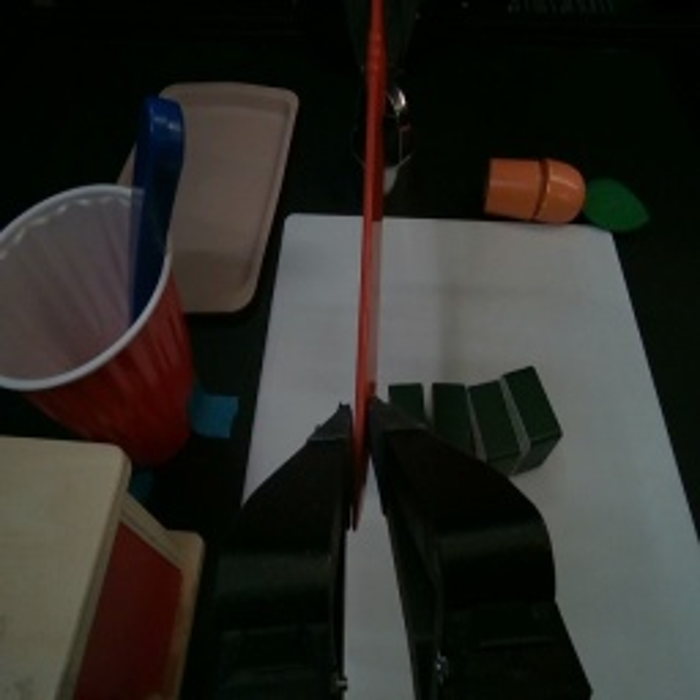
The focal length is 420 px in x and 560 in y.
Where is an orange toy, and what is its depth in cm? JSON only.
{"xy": [537, 190], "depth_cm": 32.9}
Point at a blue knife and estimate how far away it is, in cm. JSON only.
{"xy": [157, 179], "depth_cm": 17.3}
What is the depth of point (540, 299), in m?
0.311
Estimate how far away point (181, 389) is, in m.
0.244
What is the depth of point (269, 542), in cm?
7.3
